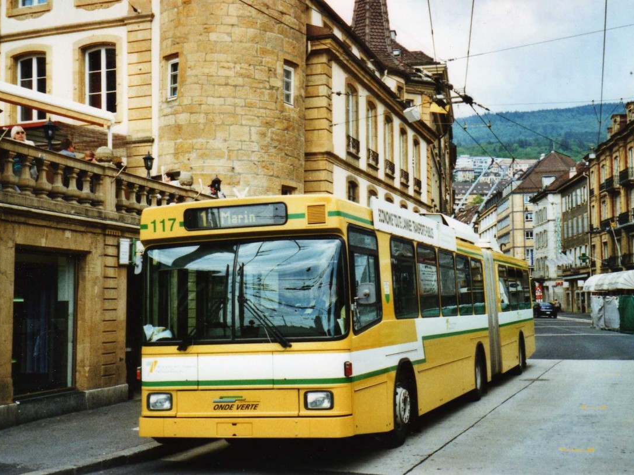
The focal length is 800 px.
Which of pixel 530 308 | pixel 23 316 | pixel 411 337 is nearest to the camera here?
pixel 411 337

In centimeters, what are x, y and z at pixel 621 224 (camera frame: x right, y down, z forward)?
(2586, -112, 6724)

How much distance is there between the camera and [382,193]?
1291 inches

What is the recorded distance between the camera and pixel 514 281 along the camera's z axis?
60.9 ft

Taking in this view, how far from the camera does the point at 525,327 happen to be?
64.7ft

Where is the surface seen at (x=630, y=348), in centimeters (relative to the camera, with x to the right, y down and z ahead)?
(1069, 379, 2707)

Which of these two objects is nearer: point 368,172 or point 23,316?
point 23,316

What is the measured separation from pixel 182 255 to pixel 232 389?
1513mm

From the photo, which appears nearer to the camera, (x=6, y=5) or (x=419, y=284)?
(x=419, y=284)

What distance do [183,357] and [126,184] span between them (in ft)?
22.4

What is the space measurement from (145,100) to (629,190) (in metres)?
52.7

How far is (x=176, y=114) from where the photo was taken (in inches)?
888

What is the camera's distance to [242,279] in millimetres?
8049

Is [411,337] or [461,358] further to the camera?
[461,358]

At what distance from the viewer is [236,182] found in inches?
871

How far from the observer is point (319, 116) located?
85.0 feet

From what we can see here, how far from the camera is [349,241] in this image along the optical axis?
8223 mm

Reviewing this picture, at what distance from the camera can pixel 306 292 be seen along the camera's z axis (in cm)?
792

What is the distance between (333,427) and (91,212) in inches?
277

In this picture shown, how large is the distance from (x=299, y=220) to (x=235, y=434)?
87.7 inches

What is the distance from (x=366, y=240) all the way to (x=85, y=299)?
6.21 metres

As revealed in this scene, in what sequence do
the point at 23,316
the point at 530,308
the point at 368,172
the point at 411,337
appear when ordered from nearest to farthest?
1. the point at 411,337
2. the point at 23,316
3. the point at 530,308
4. the point at 368,172

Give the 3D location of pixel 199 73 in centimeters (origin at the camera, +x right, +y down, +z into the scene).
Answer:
(-327, -457, 2222)
